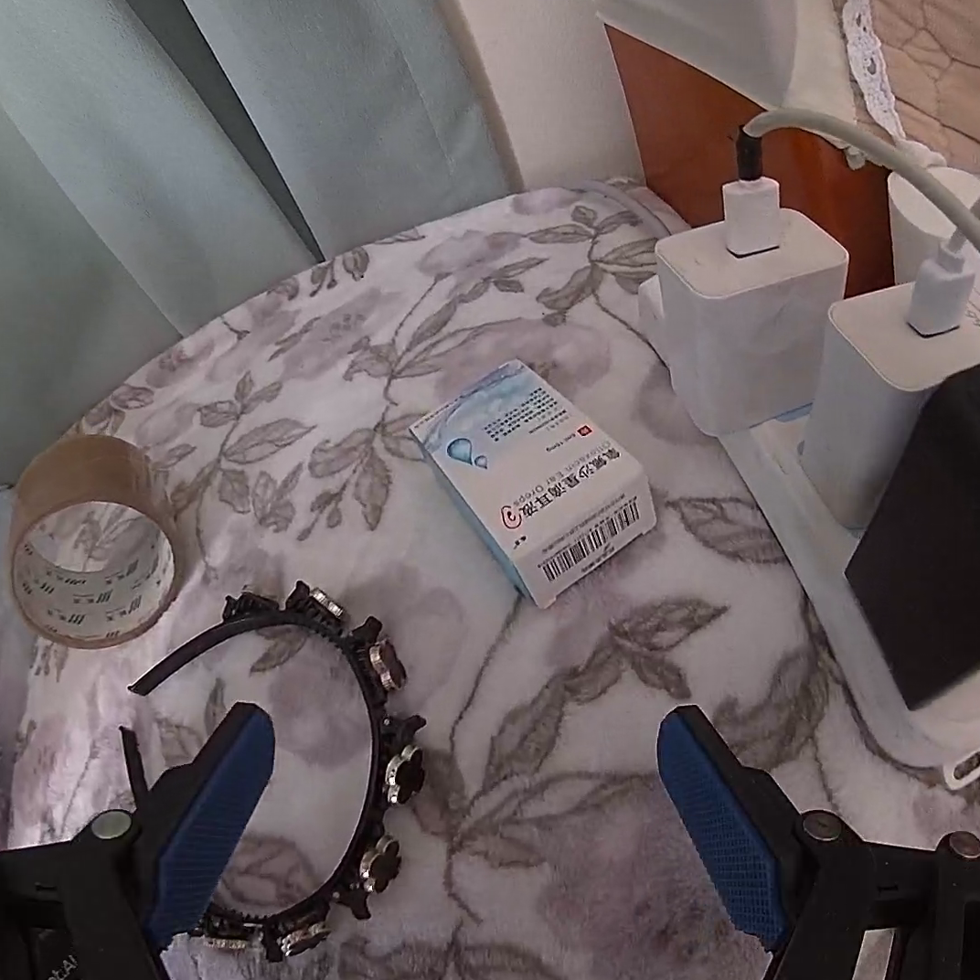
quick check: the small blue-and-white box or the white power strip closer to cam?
The white power strip
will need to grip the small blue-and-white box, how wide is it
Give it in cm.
~4.8 cm
